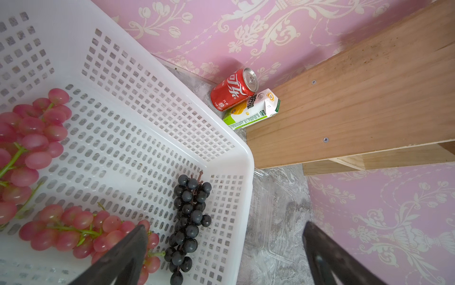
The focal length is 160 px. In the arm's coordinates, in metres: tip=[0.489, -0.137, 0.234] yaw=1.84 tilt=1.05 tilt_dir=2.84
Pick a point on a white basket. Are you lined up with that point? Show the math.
White basket: at (146, 134)
Going straight down, the gripper lands at: (128, 214)
Offset right in the picture ≈ 0.006 m
Offset up in the picture ≈ 0.123 m
Picture right, in the arm's axes = (cos(yaw), sin(yaw)) = (cos(1.84), sin(1.84)) = (-0.266, 0.964)
Picture up, in the arm's axes = (-sin(yaw), cos(yaw)) = (-0.964, -0.266)
Move = offset right × picture right + offset up × picture up = 0.006 × (-0.266, 0.964) + 0.123 × (-0.964, -0.266) = (-0.120, -0.027) m
Target = tip + move = (0.489, -0.137) + (-0.120, -0.027) = (0.369, -0.164) m
Distance to move = √((-0.120)² + (-0.027)²) = 0.123 m
Lined up (within 0.02 m)? 0.123 ≥ 0.02, so no
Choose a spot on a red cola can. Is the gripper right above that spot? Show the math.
Red cola can: at (239, 86)
Going straight down, the gripper lands at: (128, 214)
Offset right in the picture ≈ 0.147 m
Offset up in the picture ≈ 0.237 m
Picture right, in the arm's axes = (cos(yaw), sin(yaw)) = (cos(1.84), sin(1.84)) = (-0.266, 0.964)
Picture up, in the arm's axes = (-sin(yaw), cos(yaw)) = (-0.964, -0.266)
Move = offset right × picture right + offset up × picture up = 0.147 × (-0.266, 0.964) + 0.237 × (-0.964, -0.266) = (-0.268, 0.079) m
Target = tip + move = (0.489, -0.137) + (-0.268, 0.079) = (0.221, -0.058) m
Distance to move = √((-0.268)² + 0.079²) = 0.279 m
Lined up (within 0.02 m)? 0.279 ≥ 0.02, so no
